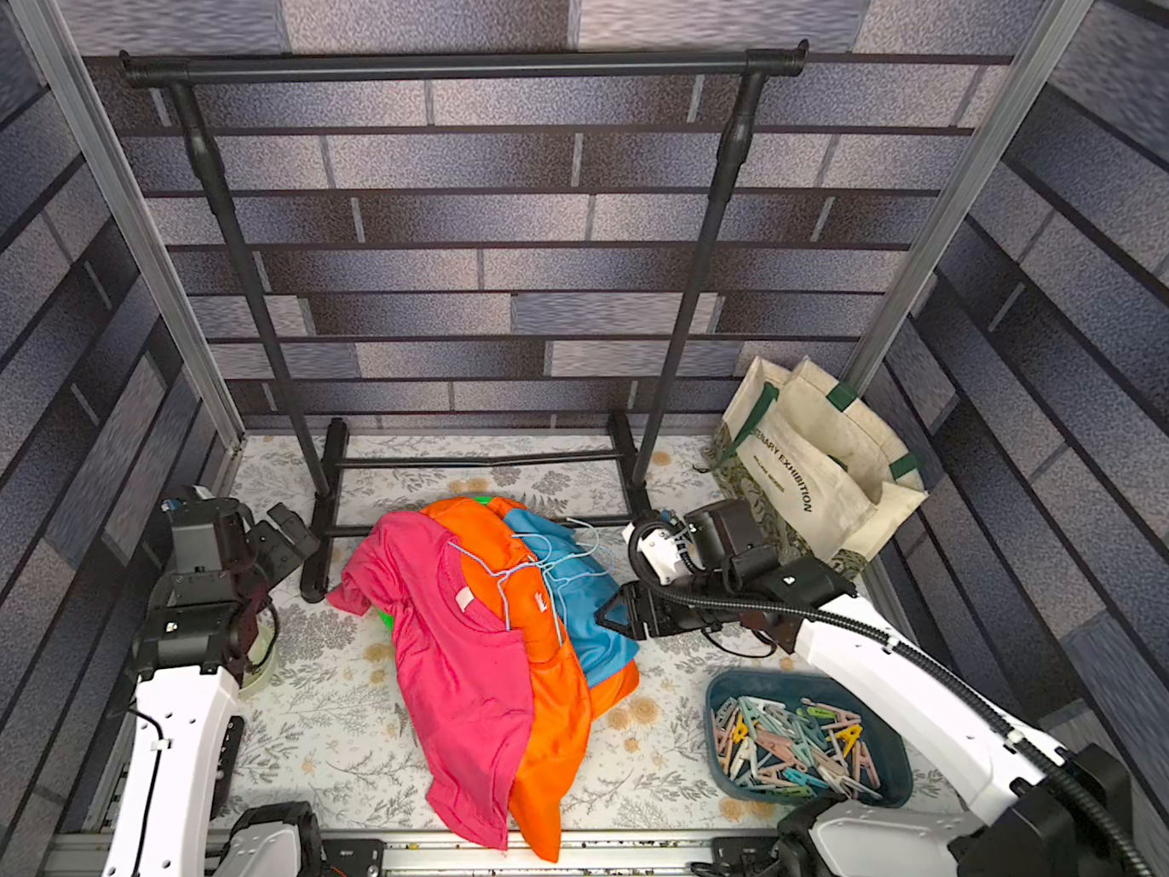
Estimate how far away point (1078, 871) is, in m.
0.42
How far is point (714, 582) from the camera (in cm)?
66.1
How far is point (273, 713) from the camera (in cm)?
88.4
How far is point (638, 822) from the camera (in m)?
0.80
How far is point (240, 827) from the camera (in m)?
0.65
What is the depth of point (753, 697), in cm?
88.0
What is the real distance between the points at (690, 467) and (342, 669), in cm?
72.0
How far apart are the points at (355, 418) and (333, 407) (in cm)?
4.9
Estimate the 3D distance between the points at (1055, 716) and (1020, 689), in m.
0.05
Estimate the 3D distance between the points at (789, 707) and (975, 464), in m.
0.44
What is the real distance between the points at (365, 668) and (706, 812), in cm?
51.0
